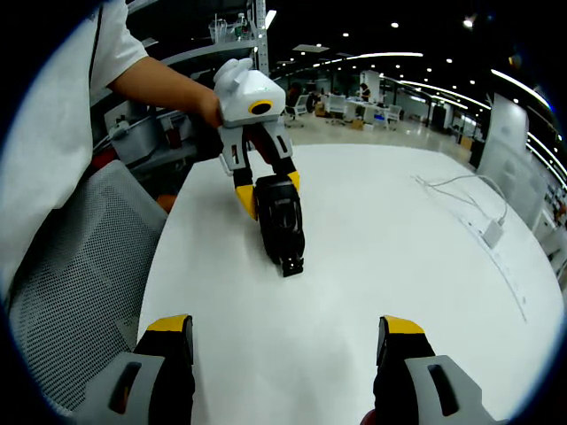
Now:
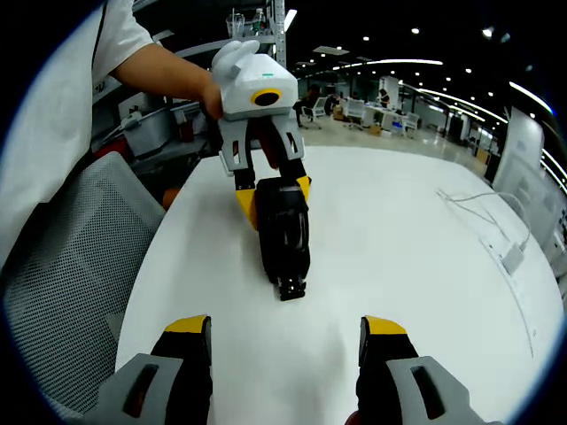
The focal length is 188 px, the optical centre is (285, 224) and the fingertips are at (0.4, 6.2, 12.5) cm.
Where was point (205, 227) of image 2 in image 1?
[206, 224]
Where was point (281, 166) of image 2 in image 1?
[273, 163]
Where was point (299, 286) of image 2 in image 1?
[298, 262]
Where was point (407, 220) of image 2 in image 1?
[388, 204]
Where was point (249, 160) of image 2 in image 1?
[246, 160]
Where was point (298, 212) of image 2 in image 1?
[292, 200]
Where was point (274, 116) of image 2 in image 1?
[265, 122]
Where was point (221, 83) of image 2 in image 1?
[222, 96]
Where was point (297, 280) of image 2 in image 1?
[295, 258]
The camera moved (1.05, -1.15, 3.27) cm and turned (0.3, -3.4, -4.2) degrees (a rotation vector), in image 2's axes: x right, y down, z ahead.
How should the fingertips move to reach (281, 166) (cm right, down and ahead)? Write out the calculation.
Match in image 1: (273, 163)
Lens distortion: small
Corrected for the turn = (273, 163) rotated by (-0.3, 3.4, 4.2) degrees = (289, 164)
Disparity in x = 289 - 281 = 8 px, too small to triangulate
Estimated depth ≈ 21.1 cm
Right of the camera ≈ -0.5 cm
Down from the camera ≈ -6.8 cm
Offset = (right, down, depth) - fingertips = (-0.5, -6.8, 21.1) - (0.4, 6.2, 12.5) = (-0.9, -13.0, 8.6) cm
Between the fingers? no
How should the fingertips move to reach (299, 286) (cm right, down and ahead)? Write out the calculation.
Match in image 1: (298, 262)
Lens distortion: too large to triangulate
Estimated depth ≈ 17.1 cm
Right of the camera ≈ 1.3 cm
Down from the camera ≈ 5.8 cm
Offset = (right, down, depth) - fingertips = (1.3, 5.8, 17.1) - (0.4, 6.2, 12.5) = (0.9, -0.4, 4.6) cm
Between the fingers? no
